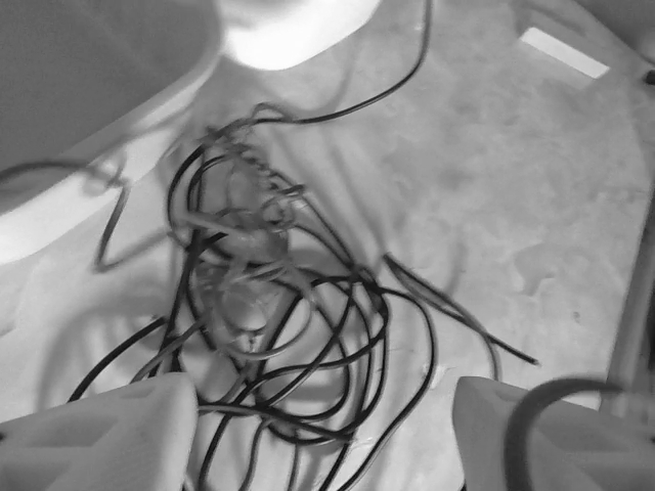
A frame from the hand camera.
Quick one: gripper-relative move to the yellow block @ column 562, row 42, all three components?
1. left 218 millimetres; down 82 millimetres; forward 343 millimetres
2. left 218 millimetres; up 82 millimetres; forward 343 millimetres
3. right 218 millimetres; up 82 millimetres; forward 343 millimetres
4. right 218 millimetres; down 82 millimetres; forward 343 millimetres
3
